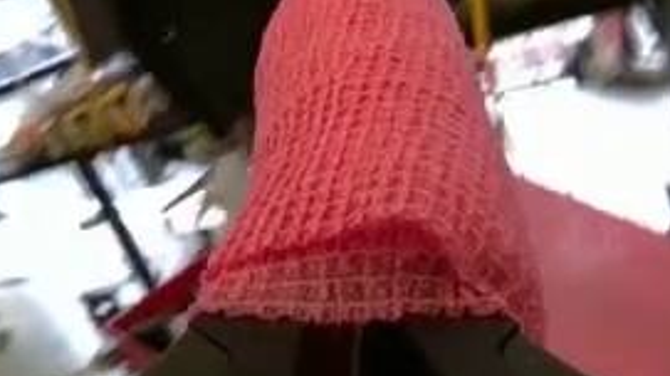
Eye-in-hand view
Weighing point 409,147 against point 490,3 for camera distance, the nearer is point 409,147.
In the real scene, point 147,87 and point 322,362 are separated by 226.3 centimeters, point to point.
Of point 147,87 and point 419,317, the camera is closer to point 419,317.
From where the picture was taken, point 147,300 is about 277.7 centimeters away.
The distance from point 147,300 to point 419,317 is 280.5 centimeters.
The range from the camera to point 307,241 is 8.6 centimeters.
